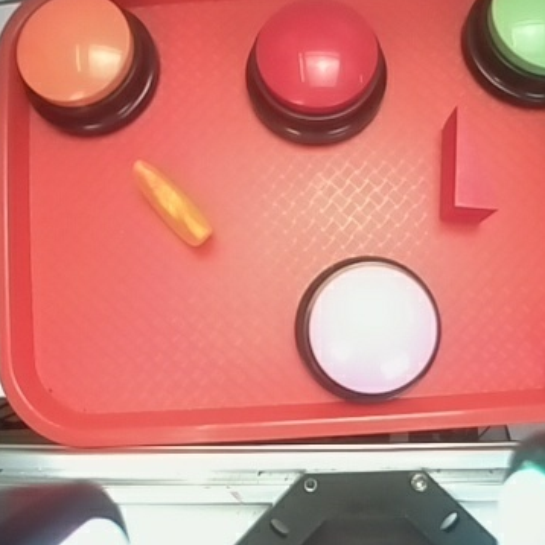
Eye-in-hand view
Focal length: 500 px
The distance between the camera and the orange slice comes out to 30.2 cm.
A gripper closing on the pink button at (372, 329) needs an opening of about 8.5 cm.
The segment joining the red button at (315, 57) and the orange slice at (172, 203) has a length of 12.1 cm.
